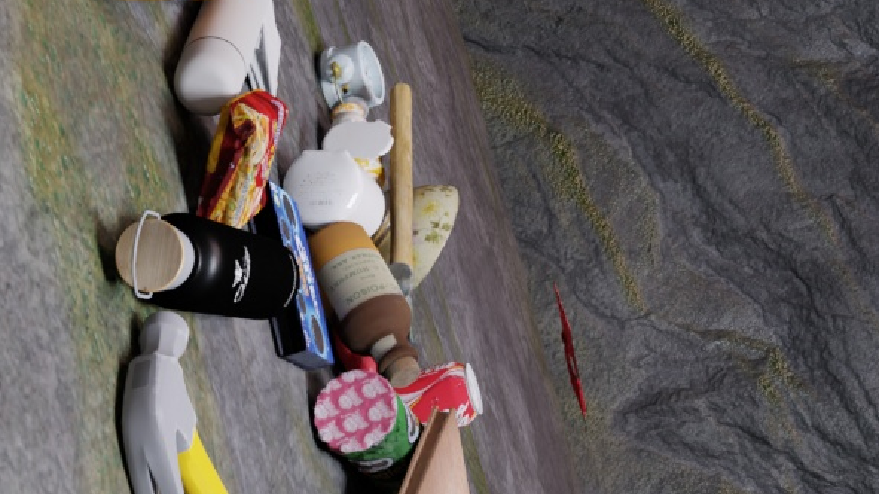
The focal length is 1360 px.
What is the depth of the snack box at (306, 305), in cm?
113.5
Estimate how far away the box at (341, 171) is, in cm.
128.8
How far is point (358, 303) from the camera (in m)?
1.162
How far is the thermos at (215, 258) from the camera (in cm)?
88.2
